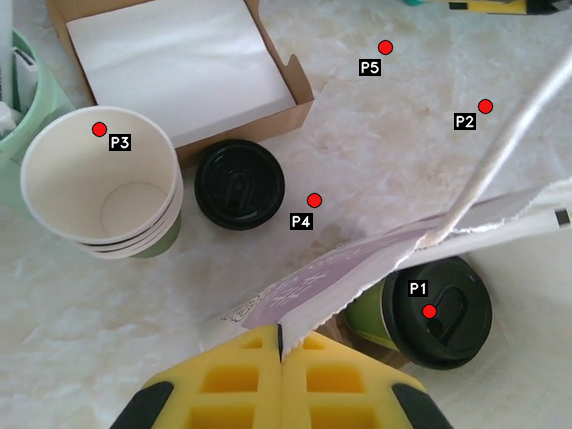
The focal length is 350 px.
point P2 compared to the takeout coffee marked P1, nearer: the takeout coffee marked P1
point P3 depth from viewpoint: 9in
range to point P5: 18in
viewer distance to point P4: 16in
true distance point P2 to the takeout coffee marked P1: 14in
